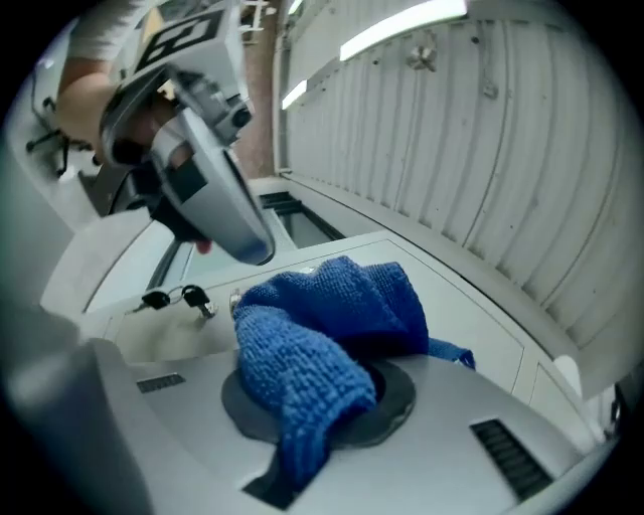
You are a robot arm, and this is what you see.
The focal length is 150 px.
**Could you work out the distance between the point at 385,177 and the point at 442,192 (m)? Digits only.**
0.63

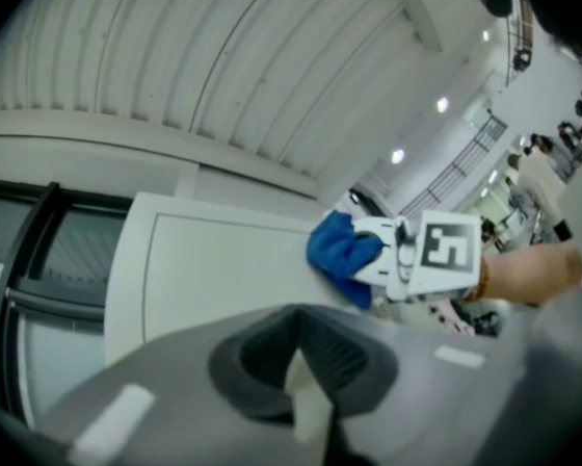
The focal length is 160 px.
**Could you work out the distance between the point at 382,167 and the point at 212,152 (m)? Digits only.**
5.19

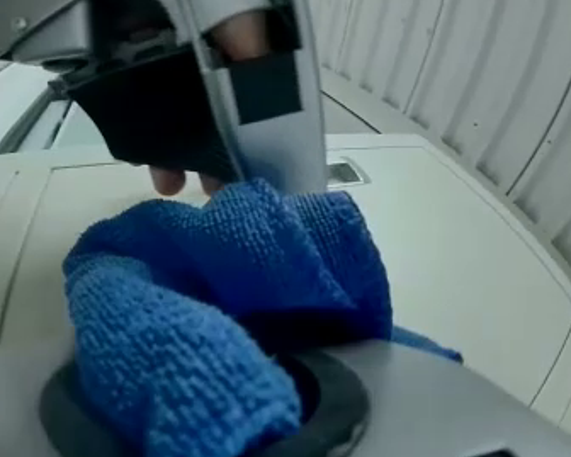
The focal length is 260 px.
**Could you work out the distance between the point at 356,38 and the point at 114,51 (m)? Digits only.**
2.09

